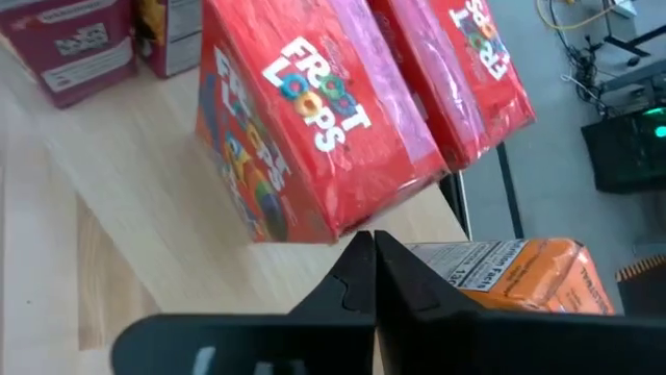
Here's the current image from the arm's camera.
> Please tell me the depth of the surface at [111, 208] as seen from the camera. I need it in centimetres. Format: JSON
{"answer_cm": 15.4}
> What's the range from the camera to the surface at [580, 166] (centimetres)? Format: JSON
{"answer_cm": 200.3}
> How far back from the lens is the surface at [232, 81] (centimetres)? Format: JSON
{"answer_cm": 9.1}
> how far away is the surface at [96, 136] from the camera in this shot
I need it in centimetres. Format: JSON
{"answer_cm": 15.5}
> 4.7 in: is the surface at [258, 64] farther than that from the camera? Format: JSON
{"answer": false}
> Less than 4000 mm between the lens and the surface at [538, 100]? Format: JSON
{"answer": true}
